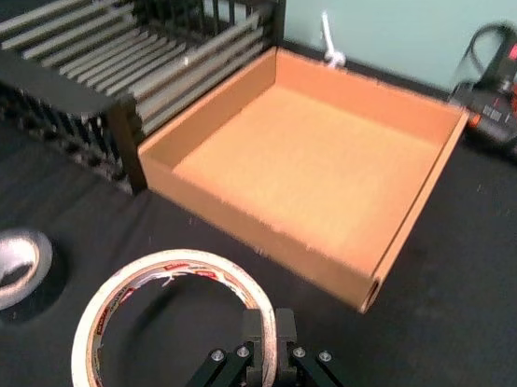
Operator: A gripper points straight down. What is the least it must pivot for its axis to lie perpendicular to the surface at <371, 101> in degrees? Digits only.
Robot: 86
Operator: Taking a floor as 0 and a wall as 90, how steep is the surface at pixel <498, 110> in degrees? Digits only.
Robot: 29
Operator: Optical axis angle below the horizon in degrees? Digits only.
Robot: 47
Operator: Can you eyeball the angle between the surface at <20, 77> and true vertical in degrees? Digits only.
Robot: 89
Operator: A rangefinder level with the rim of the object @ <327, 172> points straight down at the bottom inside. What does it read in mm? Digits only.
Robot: 37
